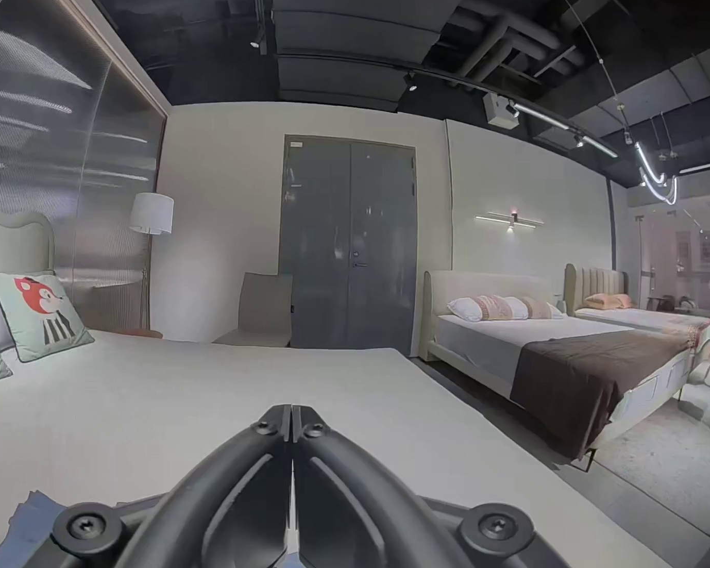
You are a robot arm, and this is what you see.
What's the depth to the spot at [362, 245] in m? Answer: 3.01 m from the camera.
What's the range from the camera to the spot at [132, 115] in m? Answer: 1.83 m from the camera.
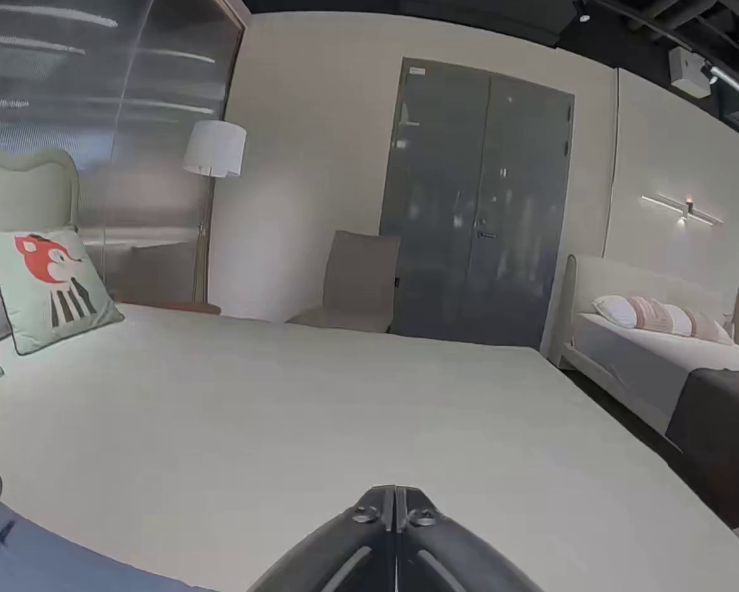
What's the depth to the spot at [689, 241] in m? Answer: 2.50 m from the camera.
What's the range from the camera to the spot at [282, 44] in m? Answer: 2.52 m from the camera.
